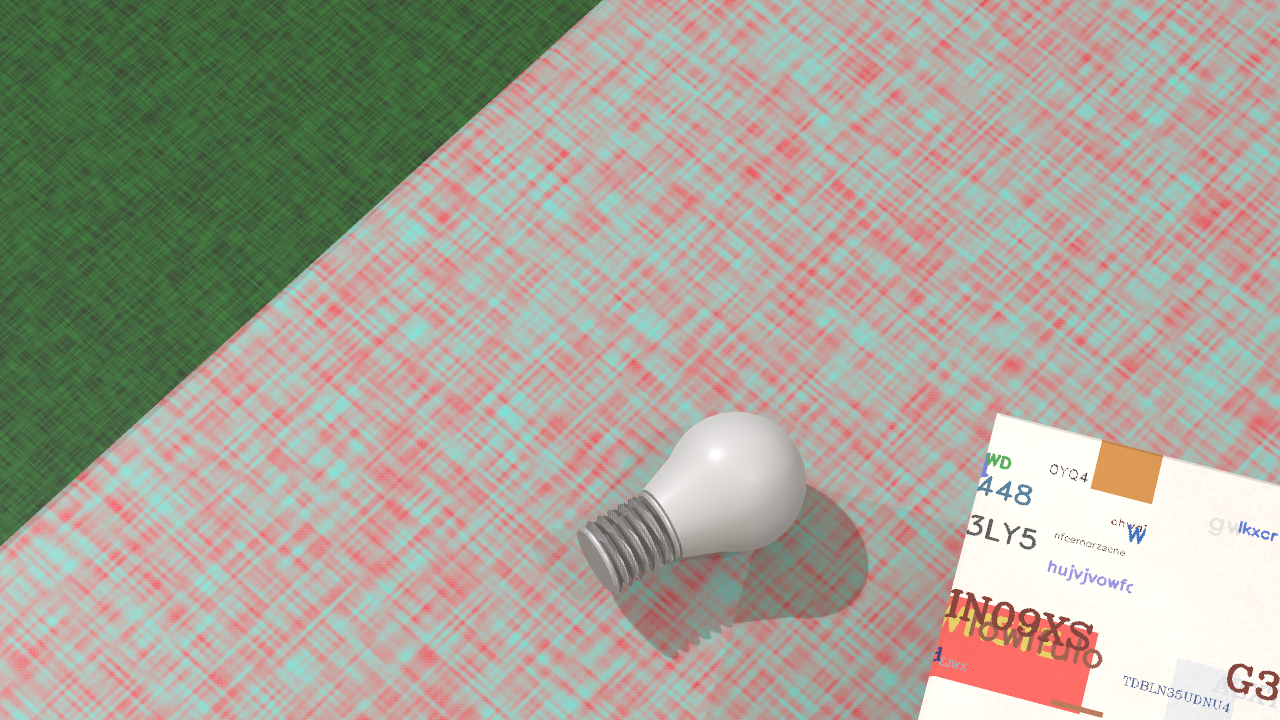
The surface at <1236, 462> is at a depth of 635 millimeters.
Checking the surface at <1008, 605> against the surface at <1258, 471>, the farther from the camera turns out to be the surface at <1258, 471>.
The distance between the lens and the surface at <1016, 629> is 543 millimeters.
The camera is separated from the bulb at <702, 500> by 607 millimeters.
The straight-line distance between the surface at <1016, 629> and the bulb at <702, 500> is 82 millimeters.
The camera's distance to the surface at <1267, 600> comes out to 545 millimeters.
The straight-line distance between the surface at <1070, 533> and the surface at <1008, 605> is 16 millimeters.
